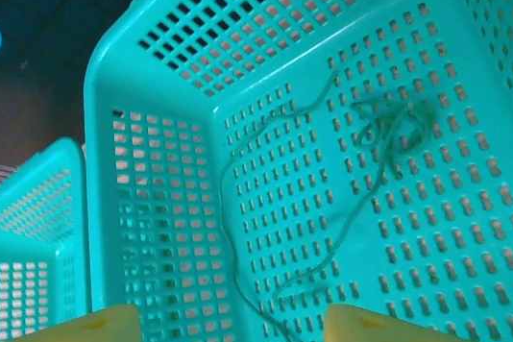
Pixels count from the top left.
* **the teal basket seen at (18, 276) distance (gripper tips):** 42.1 centimeters
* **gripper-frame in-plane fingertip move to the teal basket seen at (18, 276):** left by 24.2 centimeters / down by 21.4 centimeters
